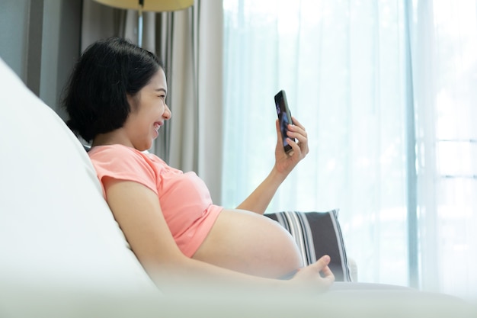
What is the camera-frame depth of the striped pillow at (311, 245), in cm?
185.4
